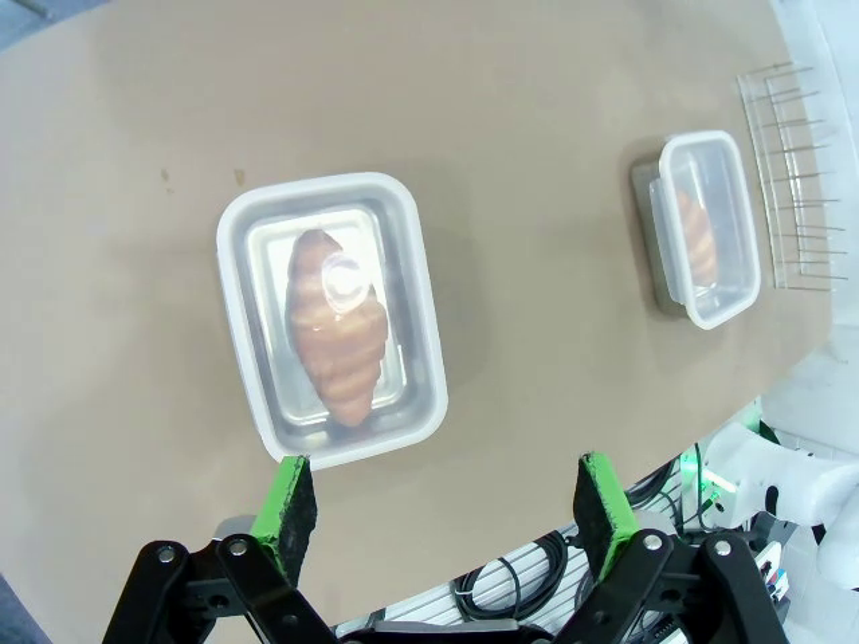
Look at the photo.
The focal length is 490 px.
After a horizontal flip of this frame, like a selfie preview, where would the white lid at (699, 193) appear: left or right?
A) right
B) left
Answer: B
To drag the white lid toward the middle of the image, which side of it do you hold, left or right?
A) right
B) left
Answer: B
